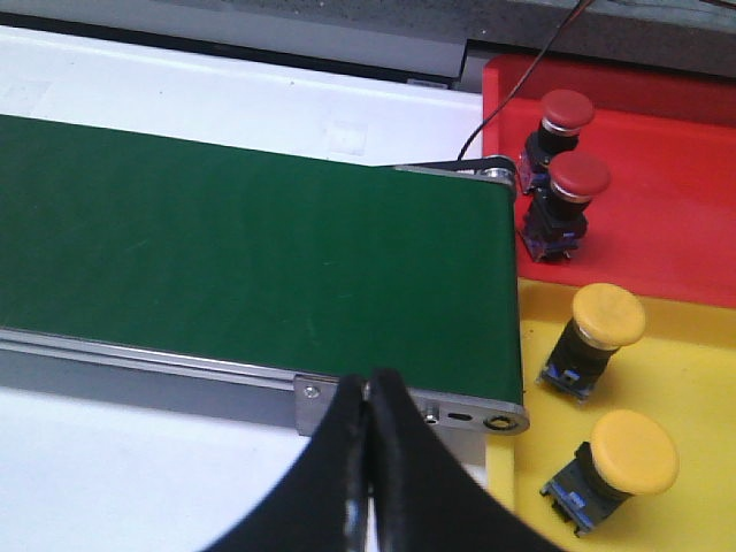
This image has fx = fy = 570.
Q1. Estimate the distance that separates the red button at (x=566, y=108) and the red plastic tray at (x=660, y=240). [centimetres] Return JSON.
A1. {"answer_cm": 12.6}

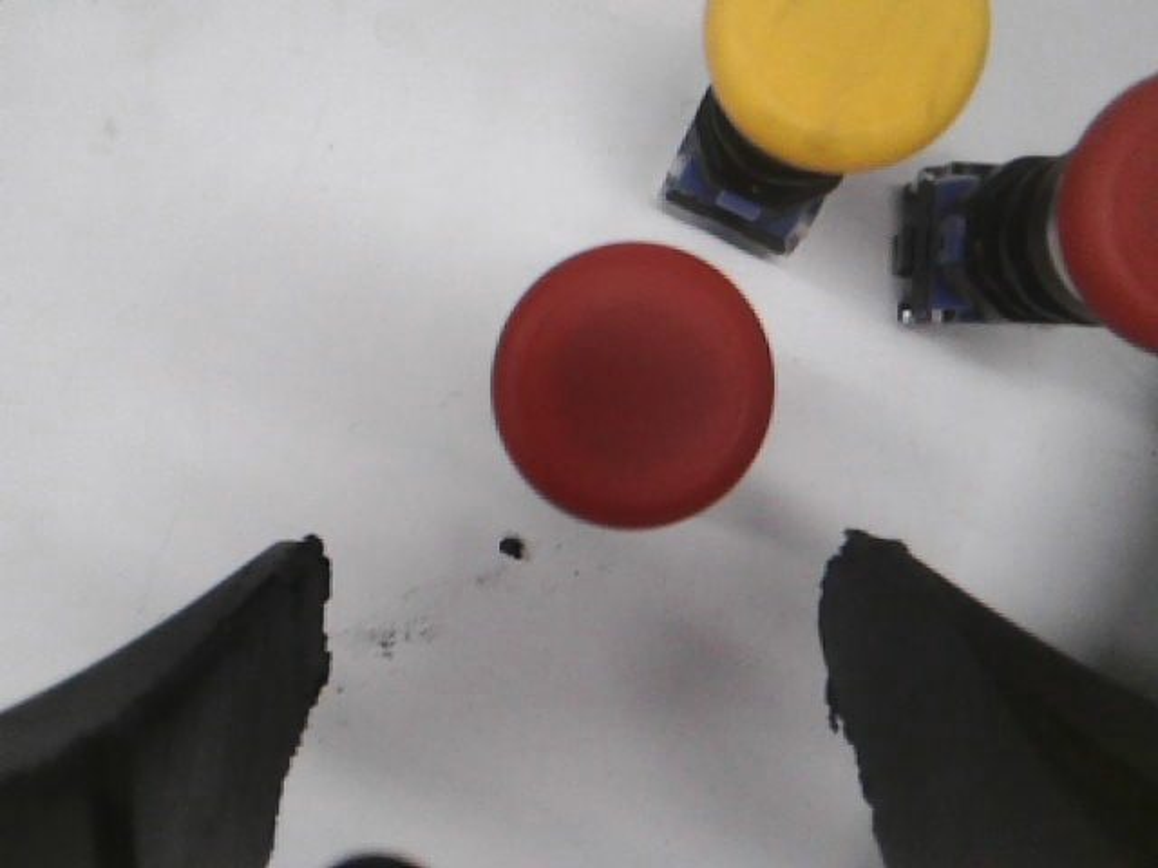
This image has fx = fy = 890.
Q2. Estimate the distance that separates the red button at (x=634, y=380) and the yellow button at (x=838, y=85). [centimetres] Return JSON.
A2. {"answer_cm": 4.8}

